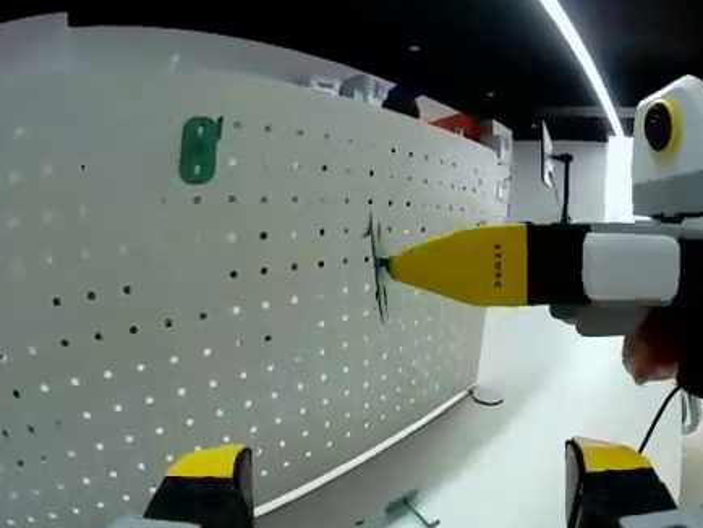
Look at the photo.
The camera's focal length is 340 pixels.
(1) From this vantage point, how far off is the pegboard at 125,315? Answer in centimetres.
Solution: Approx. 18.4 centimetres.
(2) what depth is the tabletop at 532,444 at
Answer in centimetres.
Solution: Approx. 34.4 centimetres.
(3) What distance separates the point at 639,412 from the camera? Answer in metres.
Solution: Approx. 0.358 metres.
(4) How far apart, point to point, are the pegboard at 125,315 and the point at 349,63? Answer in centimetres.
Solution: Approx. 359.1 centimetres.
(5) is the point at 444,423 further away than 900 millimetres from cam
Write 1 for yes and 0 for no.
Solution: 0
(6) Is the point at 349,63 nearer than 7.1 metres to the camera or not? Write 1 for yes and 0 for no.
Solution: 1
